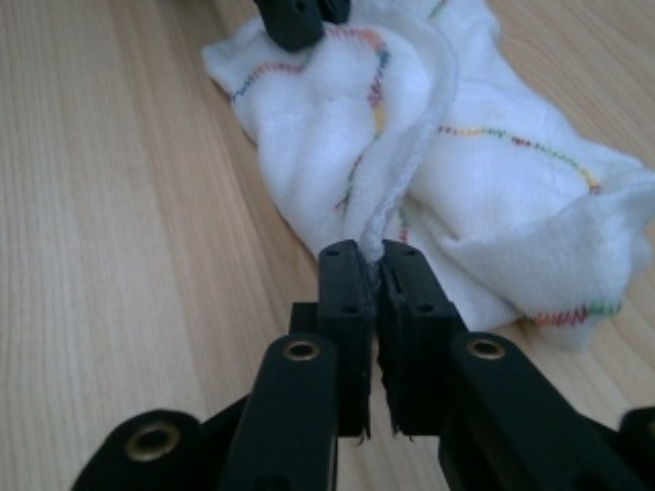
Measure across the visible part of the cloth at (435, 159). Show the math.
Actual size ~ 12.6 cm
Opposite edges: (310, 49), (611, 314)
Size in the image = sqrt((611 - 310)**2 + (314 - 49)**2) = 401 px
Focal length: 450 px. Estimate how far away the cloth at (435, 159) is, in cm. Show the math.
Distance from the camera = focal length * actual size / size in the image = 450 * 12.6 / 401 = 14.1 cm
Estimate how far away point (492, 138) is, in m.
0.15
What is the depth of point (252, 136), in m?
0.17
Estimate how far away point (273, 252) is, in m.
0.16
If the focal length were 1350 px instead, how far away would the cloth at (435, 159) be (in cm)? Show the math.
Distance from the camera = focal length * actual size / size in the image = 1350 * 12.6 / 401 = 42.4 cm
